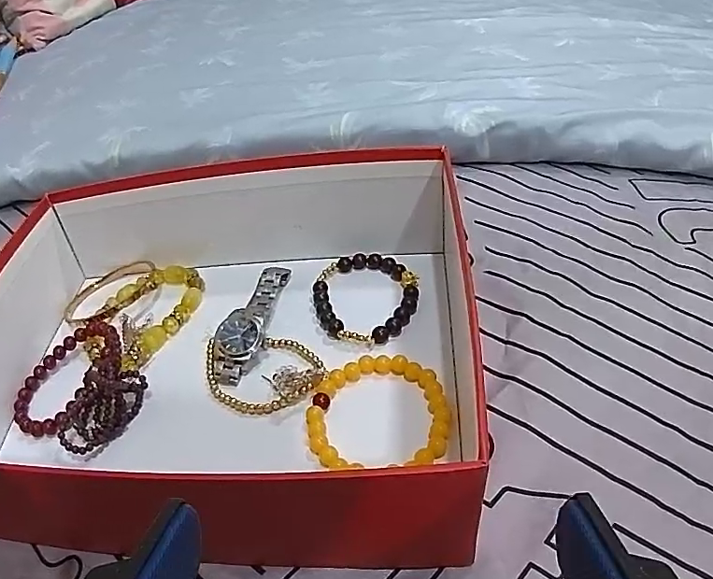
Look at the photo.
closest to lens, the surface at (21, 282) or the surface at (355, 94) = surface at (21, 282)
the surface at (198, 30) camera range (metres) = 0.640
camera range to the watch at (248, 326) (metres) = 0.269
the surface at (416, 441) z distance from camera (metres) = 0.226
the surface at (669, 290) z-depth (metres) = 0.278
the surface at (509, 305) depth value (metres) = 0.279
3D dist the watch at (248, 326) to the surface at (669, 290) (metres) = 0.218
